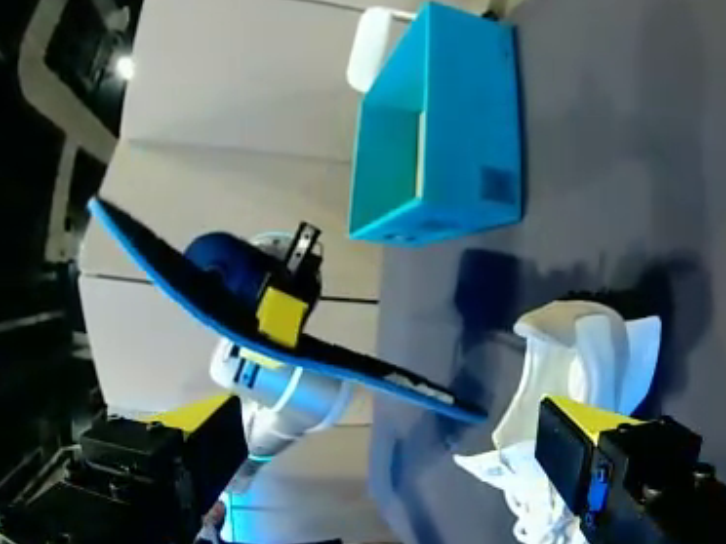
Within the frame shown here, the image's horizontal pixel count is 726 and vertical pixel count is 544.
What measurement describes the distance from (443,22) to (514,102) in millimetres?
147

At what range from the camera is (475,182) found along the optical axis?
47.2cm

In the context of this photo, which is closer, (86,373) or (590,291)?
(590,291)

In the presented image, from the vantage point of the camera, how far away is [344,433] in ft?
6.931

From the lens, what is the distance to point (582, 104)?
0.380m

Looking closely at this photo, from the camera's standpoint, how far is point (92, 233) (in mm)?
1544

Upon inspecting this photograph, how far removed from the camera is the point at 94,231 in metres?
1.549

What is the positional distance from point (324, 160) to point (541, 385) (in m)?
1.857

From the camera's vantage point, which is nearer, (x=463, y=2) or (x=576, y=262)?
(x=576, y=262)

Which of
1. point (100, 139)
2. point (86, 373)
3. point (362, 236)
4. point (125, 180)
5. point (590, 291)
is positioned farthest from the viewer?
point (86, 373)

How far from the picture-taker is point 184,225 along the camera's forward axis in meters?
1.697

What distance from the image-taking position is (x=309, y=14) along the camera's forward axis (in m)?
1.736

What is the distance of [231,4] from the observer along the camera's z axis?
1634 mm

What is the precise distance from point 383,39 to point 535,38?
59.52 inches

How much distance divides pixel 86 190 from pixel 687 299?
6.805 m

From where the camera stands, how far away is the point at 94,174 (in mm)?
5183

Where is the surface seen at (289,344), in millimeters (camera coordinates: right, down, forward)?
(-40, 39, 219)

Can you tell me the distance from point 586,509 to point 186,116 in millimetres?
2118

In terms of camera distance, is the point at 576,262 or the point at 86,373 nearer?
the point at 576,262

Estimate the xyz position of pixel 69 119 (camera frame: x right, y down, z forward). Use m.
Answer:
(-4.196, -2.053, 4.419)

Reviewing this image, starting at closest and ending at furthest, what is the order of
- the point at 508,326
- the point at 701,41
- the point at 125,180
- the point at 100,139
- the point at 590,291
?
the point at 701,41 → the point at 590,291 → the point at 508,326 → the point at 125,180 → the point at 100,139

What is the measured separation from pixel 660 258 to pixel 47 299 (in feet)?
22.923

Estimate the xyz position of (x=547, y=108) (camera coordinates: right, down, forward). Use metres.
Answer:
(0.226, -0.202, 0.442)
